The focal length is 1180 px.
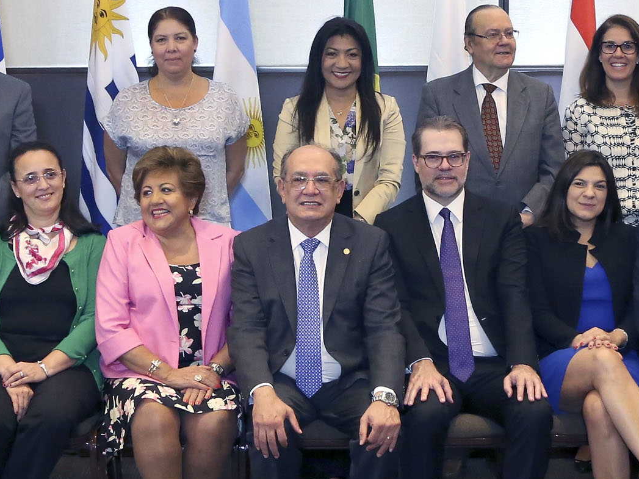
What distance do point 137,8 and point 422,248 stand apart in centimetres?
244

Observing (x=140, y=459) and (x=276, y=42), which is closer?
(x=140, y=459)

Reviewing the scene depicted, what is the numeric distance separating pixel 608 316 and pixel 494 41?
114cm

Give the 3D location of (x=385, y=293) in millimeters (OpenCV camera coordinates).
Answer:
(195, 160, 3465)

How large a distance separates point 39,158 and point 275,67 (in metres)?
2.03

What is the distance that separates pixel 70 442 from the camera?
348 cm

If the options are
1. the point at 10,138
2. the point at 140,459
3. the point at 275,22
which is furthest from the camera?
the point at 275,22

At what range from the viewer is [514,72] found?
170 inches

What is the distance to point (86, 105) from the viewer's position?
512cm

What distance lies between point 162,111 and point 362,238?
119 cm

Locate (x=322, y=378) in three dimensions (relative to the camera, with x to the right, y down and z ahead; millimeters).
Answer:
(10, 407, 3457)

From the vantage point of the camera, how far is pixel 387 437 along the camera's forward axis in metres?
3.24

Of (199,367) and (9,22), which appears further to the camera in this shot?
(9,22)

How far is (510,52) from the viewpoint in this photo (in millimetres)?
4221

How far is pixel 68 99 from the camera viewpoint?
5.49 m

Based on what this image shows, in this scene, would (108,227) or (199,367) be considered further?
(108,227)

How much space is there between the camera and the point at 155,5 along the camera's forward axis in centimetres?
547

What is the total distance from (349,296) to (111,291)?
703 mm

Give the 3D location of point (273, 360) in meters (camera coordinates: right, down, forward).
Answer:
(-0.14, 0.36, 3.48)

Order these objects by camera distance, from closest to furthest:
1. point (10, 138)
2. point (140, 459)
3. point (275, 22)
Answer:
point (140, 459)
point (10, 138)
point (275, 22)

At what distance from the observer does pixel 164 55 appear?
168 inches

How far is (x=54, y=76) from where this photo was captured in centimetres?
548

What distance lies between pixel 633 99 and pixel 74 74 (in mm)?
2616
